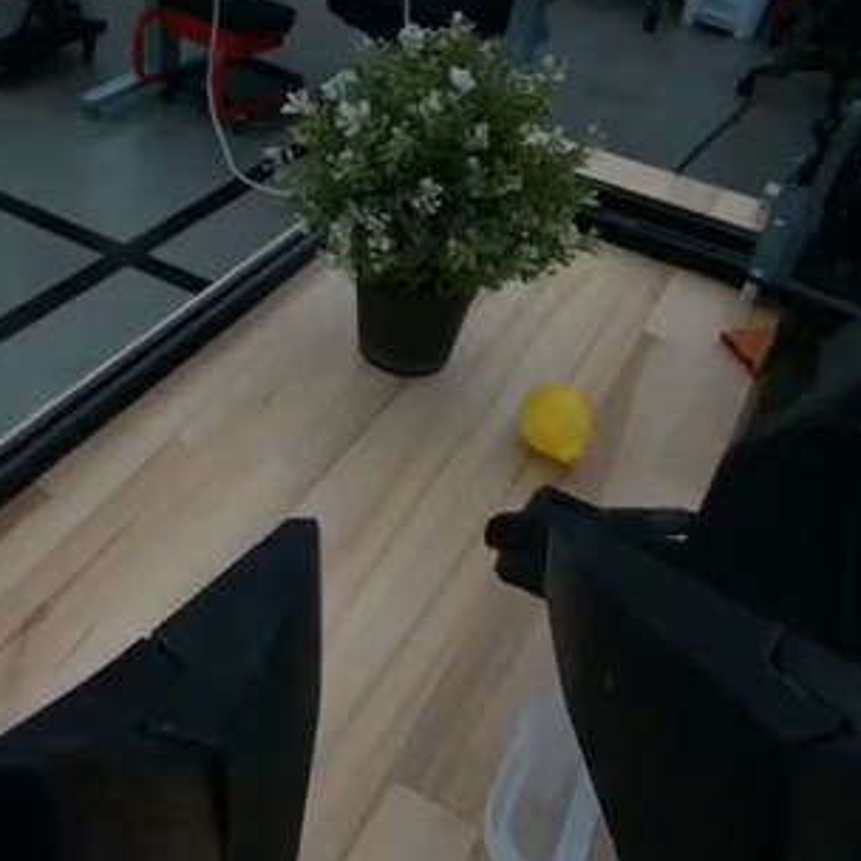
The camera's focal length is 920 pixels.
Planning a pinch grasp on the yellow lemon: how wide is it? Report lengths in cm. Answer in a sentence.
Answer:
I'd estimate 4.3 cm.
Estimate the real-world distance between the potted plant seen at x=434, y=171 and the yellow lemon seen at x=559, y=414. Report lengths in cm. Tell me briefly.
Answer:
Around 16.7 cm, point to point.
depth of the yellow lemon
Report lengths in cm. Answer in a sentence.
Answer:
That's 56.1 cm.
